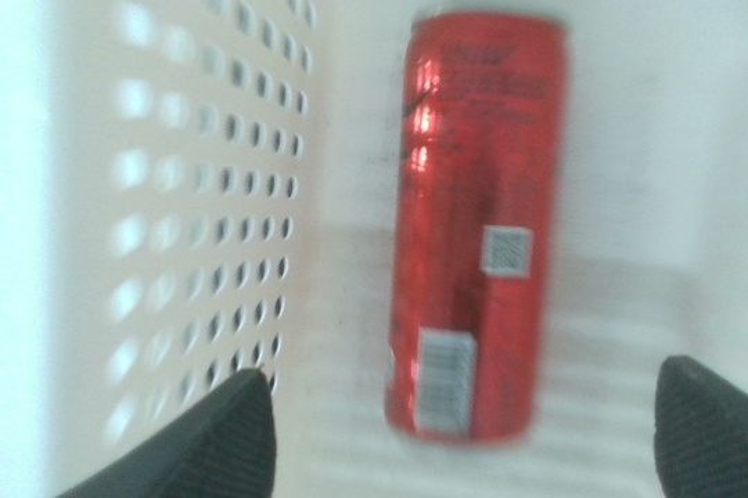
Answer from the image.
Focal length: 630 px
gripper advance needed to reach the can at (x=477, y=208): 8.9 centimeters
